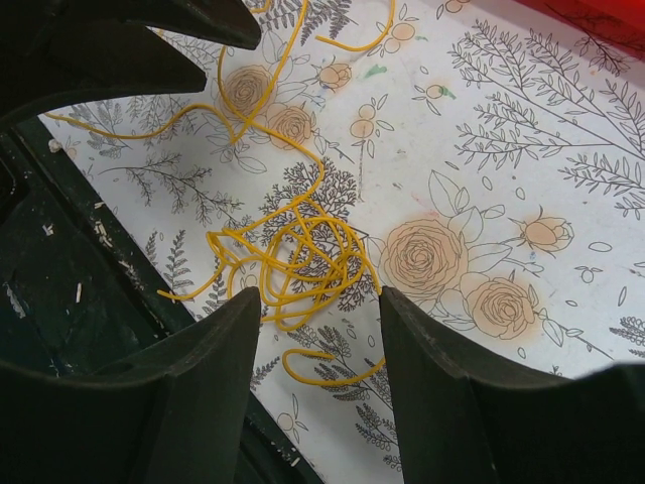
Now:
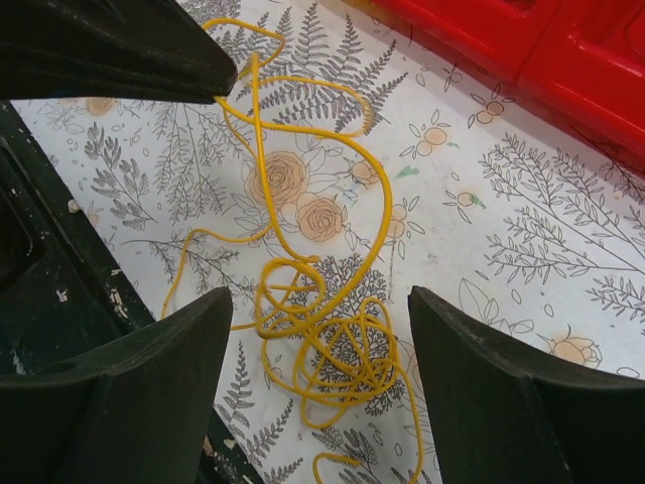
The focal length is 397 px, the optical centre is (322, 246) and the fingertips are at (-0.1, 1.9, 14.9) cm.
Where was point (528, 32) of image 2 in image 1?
out of view
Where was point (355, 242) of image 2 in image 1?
[324, 146]
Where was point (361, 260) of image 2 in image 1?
[330, 163]
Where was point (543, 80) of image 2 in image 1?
out of view
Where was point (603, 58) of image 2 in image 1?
out of view
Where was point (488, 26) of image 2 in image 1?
out of view
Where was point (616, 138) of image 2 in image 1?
[600, 7]
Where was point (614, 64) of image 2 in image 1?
out of view
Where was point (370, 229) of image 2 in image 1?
[339, 132]
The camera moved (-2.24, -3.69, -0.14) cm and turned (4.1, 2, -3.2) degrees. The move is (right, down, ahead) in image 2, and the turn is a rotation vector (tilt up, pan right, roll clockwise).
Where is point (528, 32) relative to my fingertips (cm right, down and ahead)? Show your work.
Same point in image 1: out of view, so can't triangulate
Estimated depth ~ 18.5 cm
Right of the camera ~ 9.7 cm
Down from the camera ~ -10.1 cm
From the fingertips = (right, down, depth) - fingertips = (9.7, -10.1, 18.5) - (-0.1, 1.9, 14.9) = (9.8, -12.0, 3.6) cm
Is that point where the fingertips would close? no
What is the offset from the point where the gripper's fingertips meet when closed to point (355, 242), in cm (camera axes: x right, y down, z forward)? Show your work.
Same point in image 1: (324, 146)
Lens distortion: small
With the camera's turn undone = (324, 146) rotated by (-4.1, -2, 3.2) degrees = (315, 176)
Parallax in y = 176 - 242 = -66 px
Pixels from centre = 176 - 246 = -70 px
Depth = (focal length * move down - pixels from centre * move ahead) / parallax = (397 * (-3.69) - (-70) * (-0.14)) / (-66) = (-1464.93 - 9.8) / (-66) = -1474.73 / (-66) = 22.3 cm
Right of the camera = (x - centre x) * depth / focal length = (355 - 322) * 22.3 / 397 = 1.9 cm
Down from the camera = (y - centre y) * depth / focal length = (242 - 246) * 22.3 / 397 = -0.2 cm
From the fingertips = (right, down, depth) - fingertips = (1.9, -0.2, 22.3) - (-0.1, 1.9, 14.9) = (2.0, -2.1, 7.4) cm
Is that point where the fingertips would close? no
